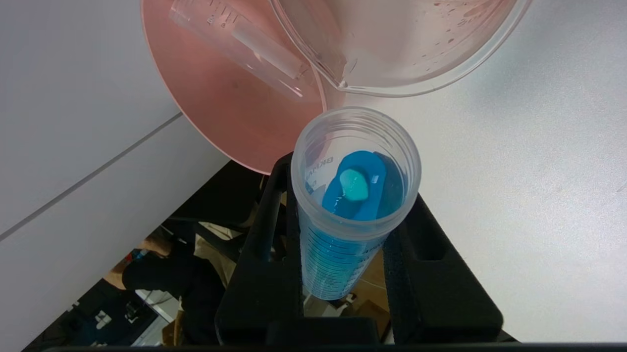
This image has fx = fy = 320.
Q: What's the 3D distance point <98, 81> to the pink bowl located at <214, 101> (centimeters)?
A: About 11.3 cm.
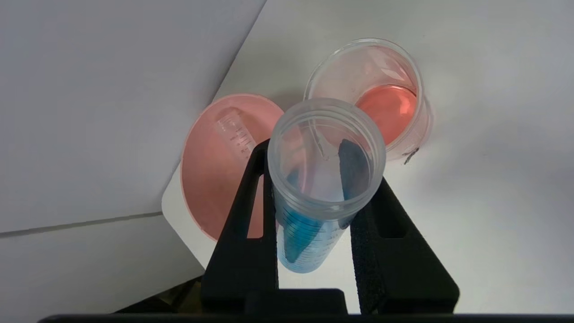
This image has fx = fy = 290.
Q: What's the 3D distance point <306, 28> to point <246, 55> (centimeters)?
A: About 8.4 cm.
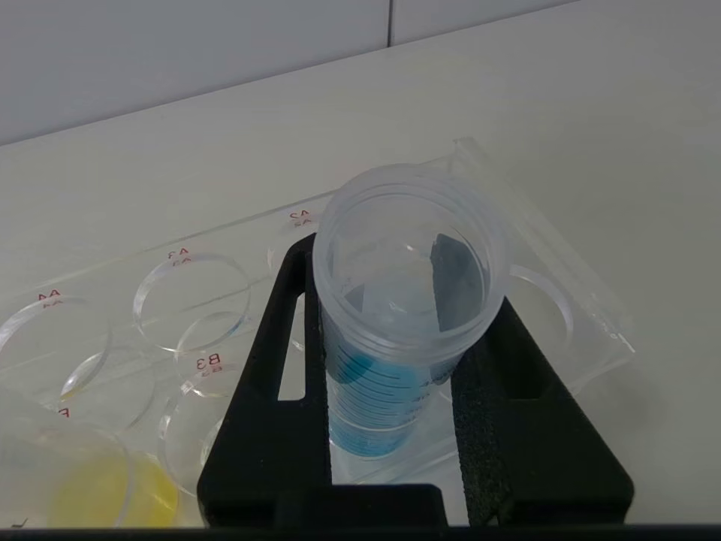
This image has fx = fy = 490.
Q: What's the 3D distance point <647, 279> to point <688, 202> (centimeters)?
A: About 6.2 cm.
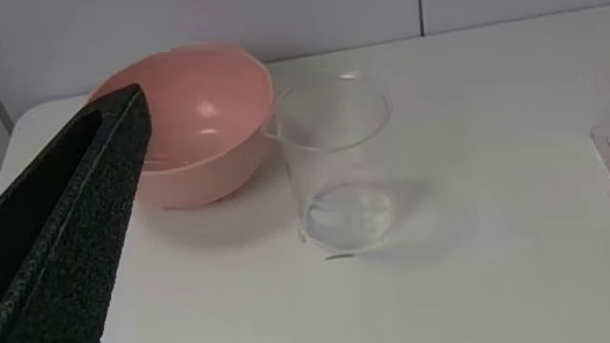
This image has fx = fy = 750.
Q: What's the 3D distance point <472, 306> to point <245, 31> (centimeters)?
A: About 34.3 cm.
